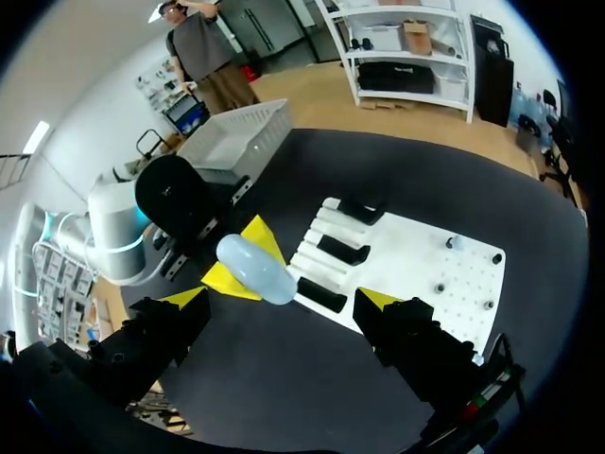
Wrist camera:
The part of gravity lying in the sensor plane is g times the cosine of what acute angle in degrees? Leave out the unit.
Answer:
54
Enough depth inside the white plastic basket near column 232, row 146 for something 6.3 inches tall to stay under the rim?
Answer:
no
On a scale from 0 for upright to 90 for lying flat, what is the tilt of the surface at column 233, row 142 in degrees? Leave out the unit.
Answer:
88
